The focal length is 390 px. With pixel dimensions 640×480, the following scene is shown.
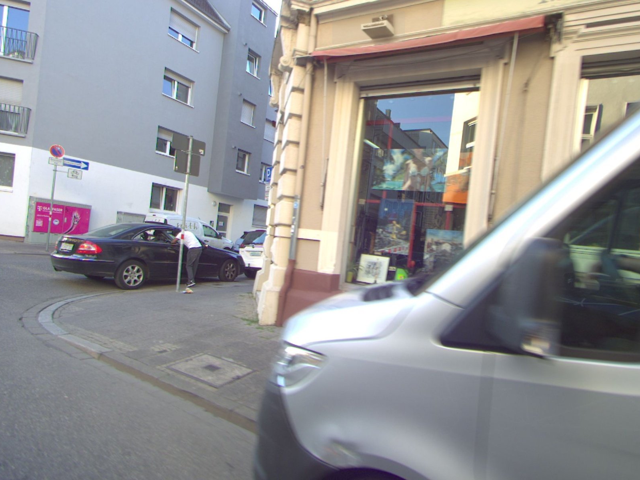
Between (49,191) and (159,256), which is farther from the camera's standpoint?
(49,191)

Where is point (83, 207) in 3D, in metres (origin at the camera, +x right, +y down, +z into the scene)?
(-9.44, -1.25, 16.26)

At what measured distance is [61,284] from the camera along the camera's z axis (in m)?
8.53

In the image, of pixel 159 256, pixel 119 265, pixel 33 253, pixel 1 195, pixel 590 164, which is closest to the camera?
pixel 590 164

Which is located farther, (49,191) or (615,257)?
(49,191)

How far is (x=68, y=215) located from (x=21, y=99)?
4280 mm

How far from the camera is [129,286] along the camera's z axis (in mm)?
8588

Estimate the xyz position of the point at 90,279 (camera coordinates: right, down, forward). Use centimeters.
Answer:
(-533, 89, 939)

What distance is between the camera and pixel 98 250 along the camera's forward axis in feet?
26.6

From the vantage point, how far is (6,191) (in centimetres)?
1518

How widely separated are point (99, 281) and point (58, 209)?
8.11m

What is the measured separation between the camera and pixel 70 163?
14.3m

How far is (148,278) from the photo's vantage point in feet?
29.5

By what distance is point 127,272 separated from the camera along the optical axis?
8.63 meters

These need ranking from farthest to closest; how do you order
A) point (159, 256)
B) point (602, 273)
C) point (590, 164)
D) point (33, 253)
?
point (33, 253), point (159, 256), point (602, 273), point (590, 164)

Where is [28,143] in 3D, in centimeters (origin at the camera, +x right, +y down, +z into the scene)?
(-1065, -336, 1500)

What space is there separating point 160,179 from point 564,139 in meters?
20.3

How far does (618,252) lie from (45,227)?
706 inches

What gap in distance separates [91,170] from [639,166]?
19053 millimetres

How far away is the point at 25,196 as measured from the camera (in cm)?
1502

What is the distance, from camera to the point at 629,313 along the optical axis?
1.11 meters

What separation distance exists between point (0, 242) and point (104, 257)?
9.52 metres

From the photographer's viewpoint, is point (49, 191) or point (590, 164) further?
point (49, 191)
